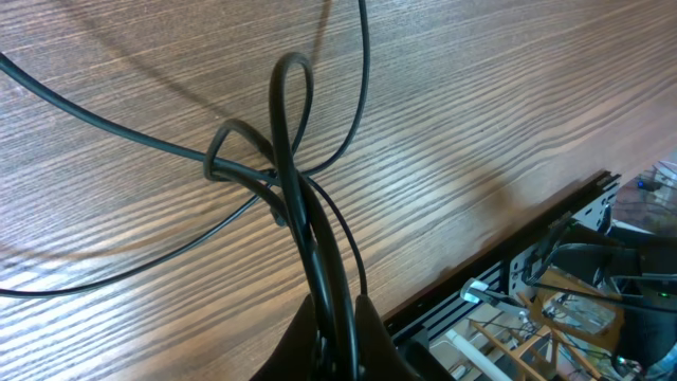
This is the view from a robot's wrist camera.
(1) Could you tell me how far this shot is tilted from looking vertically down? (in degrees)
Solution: 37
